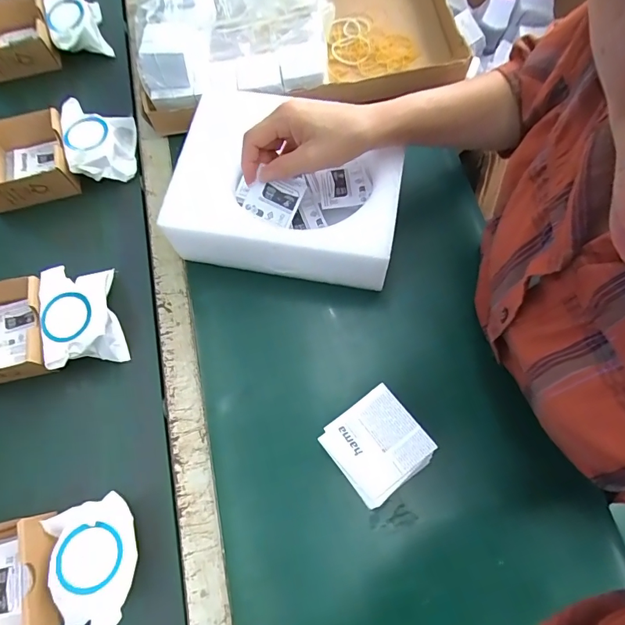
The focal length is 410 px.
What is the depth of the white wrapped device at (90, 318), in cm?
45.6
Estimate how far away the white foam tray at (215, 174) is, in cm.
45.1
